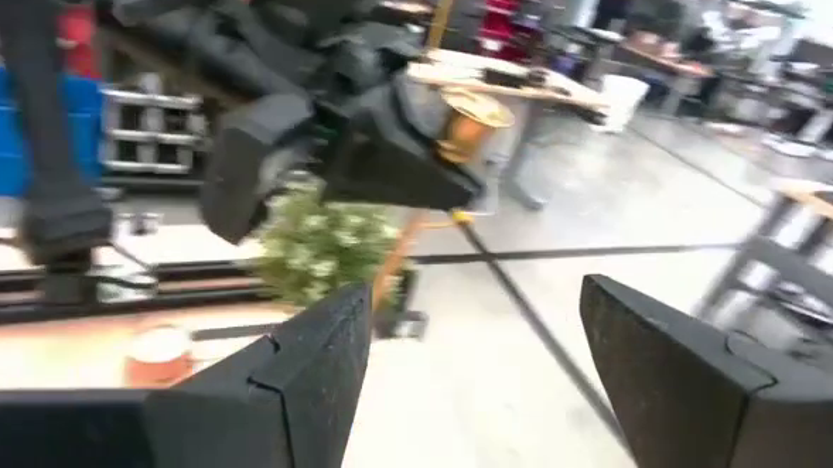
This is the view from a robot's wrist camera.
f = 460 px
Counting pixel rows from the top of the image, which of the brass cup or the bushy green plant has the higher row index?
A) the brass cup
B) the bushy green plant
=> B
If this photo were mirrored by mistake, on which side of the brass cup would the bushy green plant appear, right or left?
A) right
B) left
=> A
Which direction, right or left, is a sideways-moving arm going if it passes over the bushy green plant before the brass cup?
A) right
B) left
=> A
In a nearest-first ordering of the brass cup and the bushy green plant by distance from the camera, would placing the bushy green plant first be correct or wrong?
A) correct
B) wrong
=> B
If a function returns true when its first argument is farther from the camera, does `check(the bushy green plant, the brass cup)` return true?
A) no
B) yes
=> B
